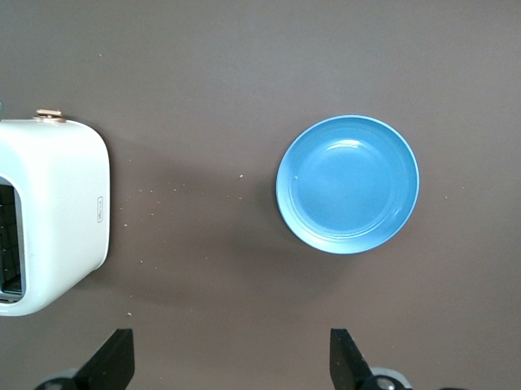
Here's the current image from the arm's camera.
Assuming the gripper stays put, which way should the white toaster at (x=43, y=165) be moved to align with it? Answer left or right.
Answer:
right
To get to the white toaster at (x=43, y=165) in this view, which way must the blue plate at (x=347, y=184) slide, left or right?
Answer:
left
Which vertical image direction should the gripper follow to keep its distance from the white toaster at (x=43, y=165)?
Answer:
down
